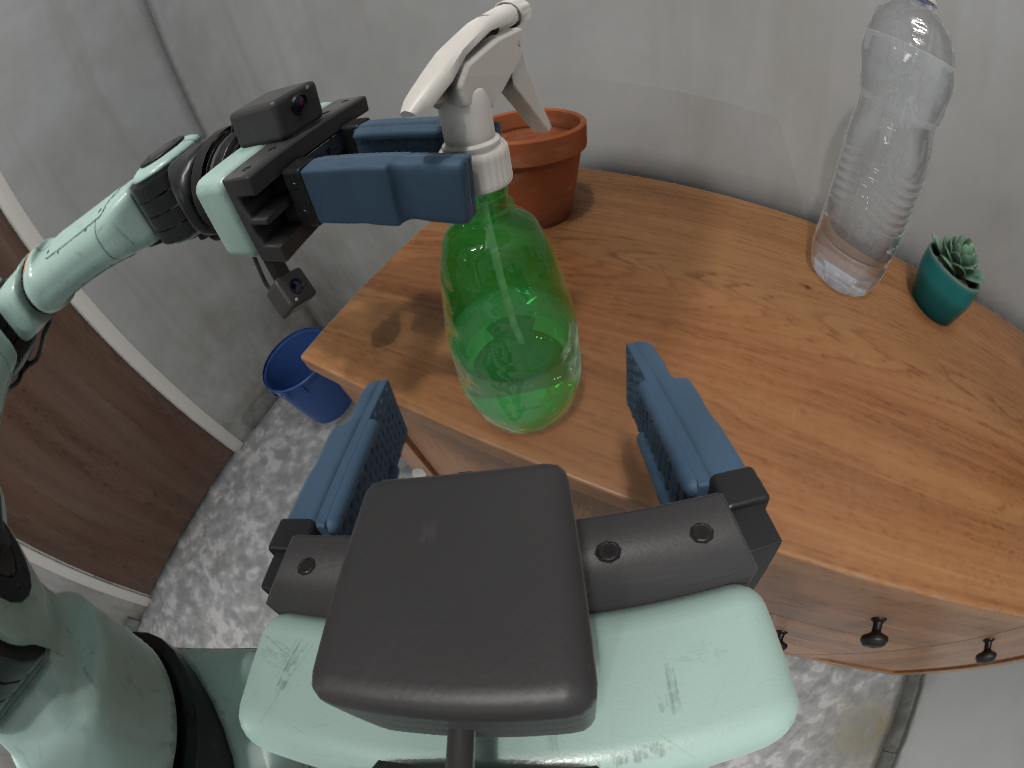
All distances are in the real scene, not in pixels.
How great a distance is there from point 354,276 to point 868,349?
3.867ft

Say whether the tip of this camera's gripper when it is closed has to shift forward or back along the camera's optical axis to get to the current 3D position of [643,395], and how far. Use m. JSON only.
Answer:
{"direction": "back", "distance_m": 0.038}

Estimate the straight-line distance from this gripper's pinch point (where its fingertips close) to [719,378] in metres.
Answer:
0.191

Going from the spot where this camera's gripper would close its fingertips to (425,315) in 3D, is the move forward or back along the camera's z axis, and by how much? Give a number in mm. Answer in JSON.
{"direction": "forward", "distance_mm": 195}

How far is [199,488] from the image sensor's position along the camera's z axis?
118.7cm

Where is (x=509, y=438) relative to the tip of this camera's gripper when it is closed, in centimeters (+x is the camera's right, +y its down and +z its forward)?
(-0.1, 3.5, 10.9)

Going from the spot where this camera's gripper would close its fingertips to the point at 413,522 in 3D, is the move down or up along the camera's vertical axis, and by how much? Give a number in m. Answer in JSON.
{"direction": "down", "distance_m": 0.016}

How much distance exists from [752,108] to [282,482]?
1571mm

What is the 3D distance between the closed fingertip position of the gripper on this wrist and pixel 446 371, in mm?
161

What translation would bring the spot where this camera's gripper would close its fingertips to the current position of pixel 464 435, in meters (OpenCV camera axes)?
(-0.033, 0.034, 0.119)

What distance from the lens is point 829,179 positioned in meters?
0.322

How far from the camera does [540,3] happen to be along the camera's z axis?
0.320 m

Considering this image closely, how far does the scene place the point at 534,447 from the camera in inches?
10.26

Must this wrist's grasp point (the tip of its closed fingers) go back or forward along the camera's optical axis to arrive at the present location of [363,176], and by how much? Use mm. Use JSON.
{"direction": "back", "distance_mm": 27}

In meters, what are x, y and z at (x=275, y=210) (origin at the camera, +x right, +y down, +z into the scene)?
(-0.104, -0.076, 0.140)

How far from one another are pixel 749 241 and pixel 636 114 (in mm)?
217

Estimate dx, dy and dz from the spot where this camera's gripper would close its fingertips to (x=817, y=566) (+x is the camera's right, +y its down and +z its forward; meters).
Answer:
(0.195, 0.113, 0.020)

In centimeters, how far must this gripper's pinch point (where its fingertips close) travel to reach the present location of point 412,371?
17.8

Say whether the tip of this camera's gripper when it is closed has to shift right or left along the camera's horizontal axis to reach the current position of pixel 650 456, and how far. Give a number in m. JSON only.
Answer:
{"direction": "right", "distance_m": 0.048}

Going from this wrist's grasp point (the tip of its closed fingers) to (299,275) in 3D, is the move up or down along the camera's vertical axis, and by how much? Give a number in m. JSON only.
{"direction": "up", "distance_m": 0.076}
